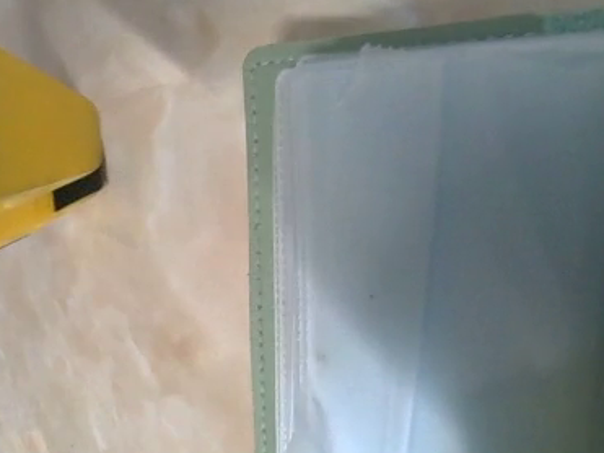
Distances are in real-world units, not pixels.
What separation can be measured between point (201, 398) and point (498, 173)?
4.11 inches

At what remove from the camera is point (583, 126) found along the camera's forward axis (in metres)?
0.096

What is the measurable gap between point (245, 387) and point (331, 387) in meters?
0.034

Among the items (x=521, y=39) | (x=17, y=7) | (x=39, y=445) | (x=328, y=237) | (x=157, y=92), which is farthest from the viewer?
(x=39, y=445)

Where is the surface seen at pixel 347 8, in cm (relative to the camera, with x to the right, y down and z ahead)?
(0.9, -4.2, 12.6)

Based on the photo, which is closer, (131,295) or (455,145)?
(455,145)

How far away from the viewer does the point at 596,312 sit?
0.098m

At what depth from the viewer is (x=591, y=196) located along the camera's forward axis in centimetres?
9.6

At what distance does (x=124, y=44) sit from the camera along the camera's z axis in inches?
6.91

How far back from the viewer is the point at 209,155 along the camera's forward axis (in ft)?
0.517

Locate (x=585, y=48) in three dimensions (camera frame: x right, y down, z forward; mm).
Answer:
(40, -25, 94)

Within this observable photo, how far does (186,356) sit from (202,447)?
0.026 meters

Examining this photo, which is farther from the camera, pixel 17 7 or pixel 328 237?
pixel 17 7

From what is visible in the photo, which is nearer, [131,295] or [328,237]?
[328,237]

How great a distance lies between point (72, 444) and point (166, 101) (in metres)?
0.136

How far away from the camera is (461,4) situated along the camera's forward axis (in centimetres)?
11.1

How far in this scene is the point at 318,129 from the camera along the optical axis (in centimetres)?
12.5

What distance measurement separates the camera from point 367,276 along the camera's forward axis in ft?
0.399

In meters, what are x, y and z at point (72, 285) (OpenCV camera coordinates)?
(-0.078, 0.020, 0.212)

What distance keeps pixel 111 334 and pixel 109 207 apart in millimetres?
41

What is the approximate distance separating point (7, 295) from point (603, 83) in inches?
8.98

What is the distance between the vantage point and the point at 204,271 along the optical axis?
163 millimetres

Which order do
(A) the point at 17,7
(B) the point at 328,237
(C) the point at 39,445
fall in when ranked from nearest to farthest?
1. (B) the point at 328,237
2. (A) the point at 17,7
3. (C) the point at 39,445
